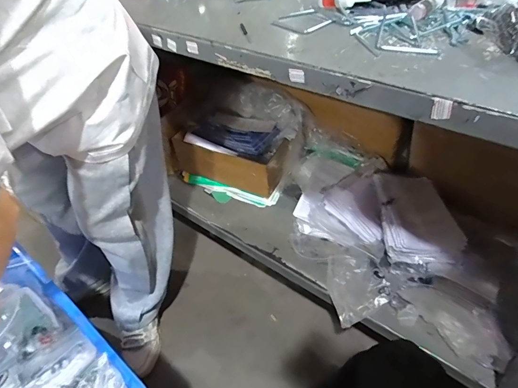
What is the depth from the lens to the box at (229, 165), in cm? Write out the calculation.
Opposite edges: (171, 148), (286, 157)
Real size across the view ≈ 35.9 cm
Size in the image = √((286 − 171)² + (157 − 148)²) = 115 px
Focal length ≈ 350 px
Distance = focal length × real size / size in the image = 350 × 35.9 / 115 = 109.3 cm
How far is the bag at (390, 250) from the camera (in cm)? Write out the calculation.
Opposite edges: (309, 156), (400, 305)
Real size across the view ≈ 44.5 cm
Size in the image = √((400 − 309)² + (305 − 156)²) = 175 px
Distance = focal length × real size / size in the image = 350 × 44.5 / 175 = 89.0 cm
